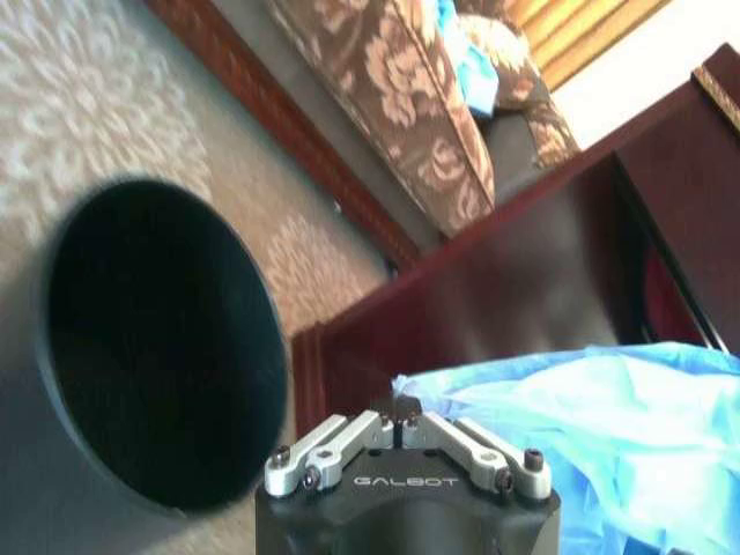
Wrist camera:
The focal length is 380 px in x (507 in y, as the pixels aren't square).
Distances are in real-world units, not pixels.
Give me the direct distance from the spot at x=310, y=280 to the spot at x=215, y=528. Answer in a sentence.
Measured in 3D, the distance from the spot at x=310, y=280 to the spot at x=215, y=528 is 0.498 m.
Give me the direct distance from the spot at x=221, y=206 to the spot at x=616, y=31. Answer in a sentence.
Measured in 3D, the distance from the spot at x=221, y=206 to the spot at x=616, y=31 is 3.055 m.
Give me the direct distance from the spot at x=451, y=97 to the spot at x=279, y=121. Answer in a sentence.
Measured in 3D, the distance from the spot at x=451, y=97 to the spot at x=279, y=121 is 0.401 m.
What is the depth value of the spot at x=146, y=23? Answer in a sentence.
The distance between the lens and the spot at x=146, y=23 is 0.734 m.
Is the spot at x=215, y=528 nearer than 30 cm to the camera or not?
Nope.
